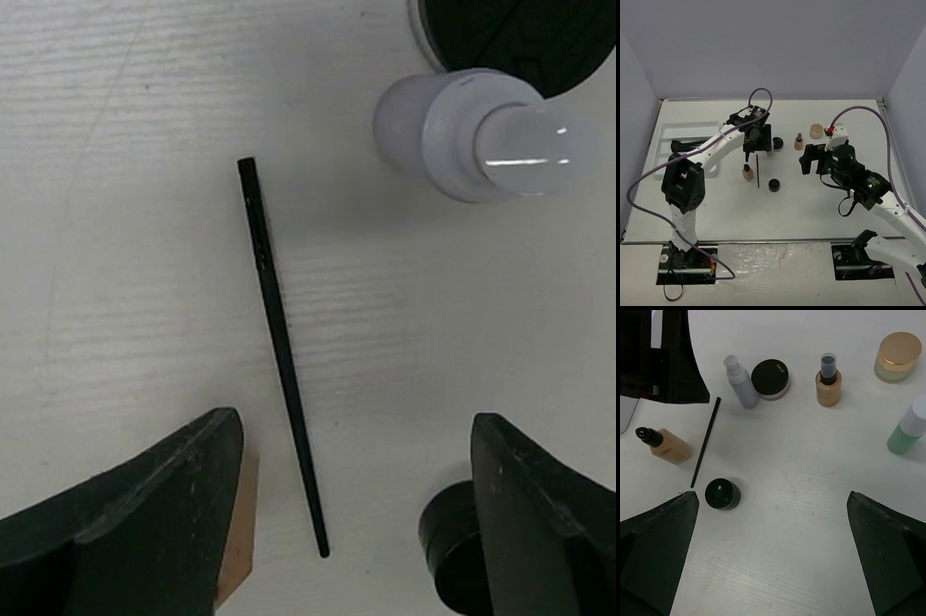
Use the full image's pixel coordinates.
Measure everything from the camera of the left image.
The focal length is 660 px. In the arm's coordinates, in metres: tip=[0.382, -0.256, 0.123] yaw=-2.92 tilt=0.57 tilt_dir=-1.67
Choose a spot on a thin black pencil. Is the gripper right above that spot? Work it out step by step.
Thin black pencil: pixel (281, 354)
Where the gripper would land: (313, 307)
Offset right in the picture ≈ -0.012 m
Offset up in the picture ≈ -0.017 m
Picture right, in the arm's axes = (cos(yaw), sin(yaw)) = (cos(-2.92), sin(-2.92)) = (-0.976, -0.220)
Picture up, in the arm's axes = (-sin(yaw), cos(yaw)) = (0.220, -0.976)
Move = offset right × picture right + offset up × picture up = -0.012 × (-0.976, -0.220) + (-0.017) × (0.220, -0.976) = (0.008, 0.019) m
New position = tip + move = (0.382, -0.256) + (0.008, 0.019) = (0.390, -0.237) m
Distance to move = √(0.008² + 0.019²) = 0.021 m
Lined up (within 0.02 m)? 0.021 ≥ 0.02, so no
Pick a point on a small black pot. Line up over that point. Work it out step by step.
Small black pot: pixel (449, 547)
Where the gripper would land: (313, 307)
Offset right in the picture ≈ 0.045 m
Offset up in the picture ≈ -0.088 m
Picture right, in the arm's axes = (cos(yaw), sin(yaw)) = (cos(-2.92), sin(-2.92)) = (-0.976, -0.220)
Picture up, in the arm's axes = (-sin(yaw), cos(yaw)) = (0.220, -0.976)
Move = offset right × picture right + offset up × picture up = 0.045 × (-0.976, -0.220) + (-0.088) × (0.220, -0.976) = (-0.063, 0.076) m
New position = tip + move = (0.382, -0.256) + (-0.063, 0.076) = (0.319, -0.180) m
Distance to move = √((-0.063)² + 0.076²) = 0.099 m
Lined up before the move (within 0.02 m)? 0.099 ≥ 0.02, so no
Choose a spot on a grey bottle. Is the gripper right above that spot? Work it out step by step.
Grey bottle: pixel (489, 134)
Where the gripper would land: (313, 307)
Offset right in the picture ≈ 0.024 m
Offset up in the picture ≈ 0.062 m
Picture right, in the arm's axes = (cos(yaw), sin(yaw)) = (cos(-2.92), sin(-2.92)) = (-0.976, -0.220)
Picture up, in the arm's axes = (-sin(yaw), cos(yaw)) = (0.220, -0.976)
Move = offset right × picture right + offset up × picture up = 0.024 × (-0.976, -0.220) + 0.062 × (0.220, -0.976) = (-0.010, -0.066) m
New position = tip + move = (0.382, -0.256) + (-0.010, -0.066) = (0.372, -0.322) m
Distance to move = √((-0.010)² + (-0.066)²) = 0.067 m
Lined up (within 0.02 m)? 0.067 ≥ 0.02, so no
